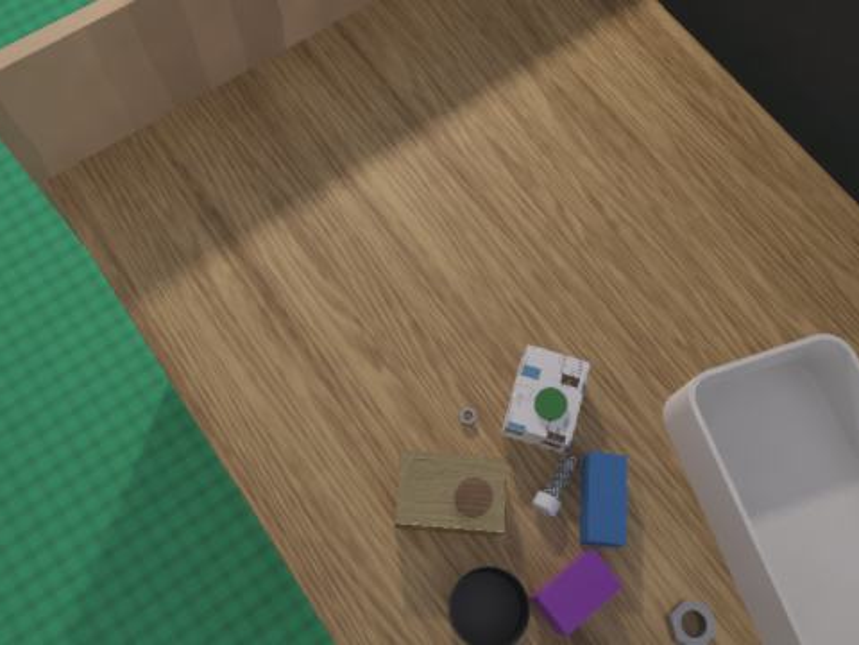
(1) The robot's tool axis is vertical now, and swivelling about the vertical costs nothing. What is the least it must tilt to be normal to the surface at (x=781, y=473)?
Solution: 0 degrees.
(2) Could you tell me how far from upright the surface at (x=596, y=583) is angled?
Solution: 90 degrees.
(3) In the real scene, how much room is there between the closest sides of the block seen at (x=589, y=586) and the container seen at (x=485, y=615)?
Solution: 0.3in.
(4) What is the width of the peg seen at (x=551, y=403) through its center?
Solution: 1.3in.
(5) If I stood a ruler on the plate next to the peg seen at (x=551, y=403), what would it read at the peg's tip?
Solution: 0.3in.
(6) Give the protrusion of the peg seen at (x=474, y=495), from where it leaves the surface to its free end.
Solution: 0.7in.
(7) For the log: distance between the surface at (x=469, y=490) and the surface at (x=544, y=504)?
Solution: 3.4in.
